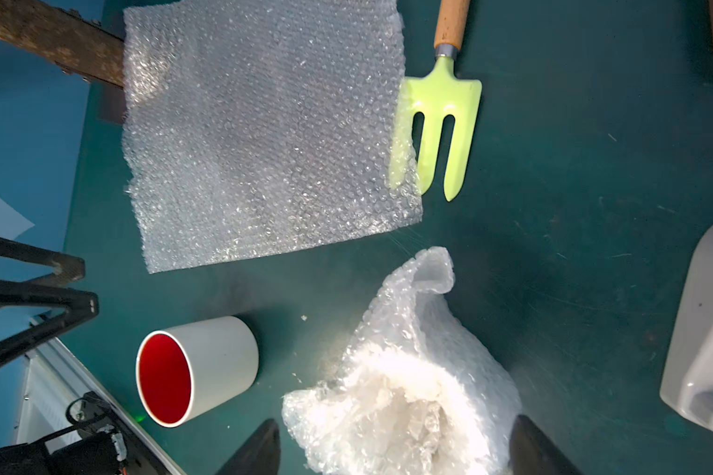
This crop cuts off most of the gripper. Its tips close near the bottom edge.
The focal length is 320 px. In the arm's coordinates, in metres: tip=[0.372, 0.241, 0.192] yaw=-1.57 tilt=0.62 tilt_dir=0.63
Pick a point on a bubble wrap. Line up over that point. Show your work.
Bubble wrap: at (264, 83)
Spot straight below the gripper: (446, 375)
Offset right in the picture ≈ -0.220 m
Offset up in the picture ≈ 0.248 m
Picture right, in the arm's axes = (cos(yaw), sin(yaw)) = (cos(-1.57), sin(-1.57)) = (0.001, -1.000)
Picture up, in the arm's axes = (-sin(yaw), cos(yaw)) = (1.000, 0.001)
Move = offset right × picture right + offset up × picture up = -0.220 × (0.001, -1.000) + 0.248 × (1.000, 0.001) = (0.248, 0.220) m
Goal = tip + move = (0.372, 0.241) + (0.248, 0.220) = (0.620, 0.461) m
Distance to move = √(0.248² + 0.220²) = 0.332 m
Lined up to begin with (within 0.02 m)? 0.332 ≥ 0.02, so no
